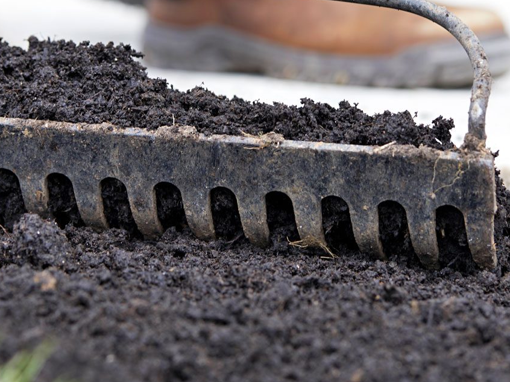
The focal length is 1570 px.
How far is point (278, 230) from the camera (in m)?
0.818
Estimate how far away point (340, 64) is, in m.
1.105
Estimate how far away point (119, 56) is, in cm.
88.2
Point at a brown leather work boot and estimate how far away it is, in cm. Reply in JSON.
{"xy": [316, 32], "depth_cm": 110.8}
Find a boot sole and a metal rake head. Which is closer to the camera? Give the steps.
Boot sole: at (319, 65), depth ~ 111.2 cm
Metal rake head: at (96, 160), depth ~ 81.5 cm
Compare the depths: 81.5 < 111.2
Closer: metal rake head
